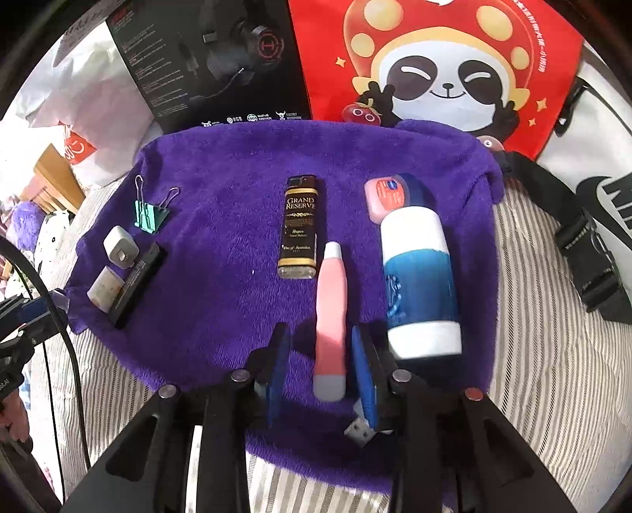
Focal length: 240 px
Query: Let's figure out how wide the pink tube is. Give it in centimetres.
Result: 1.6 centimeters
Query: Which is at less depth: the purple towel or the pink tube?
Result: the pink tube
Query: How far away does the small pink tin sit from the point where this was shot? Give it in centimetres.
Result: 14.1 centimeters
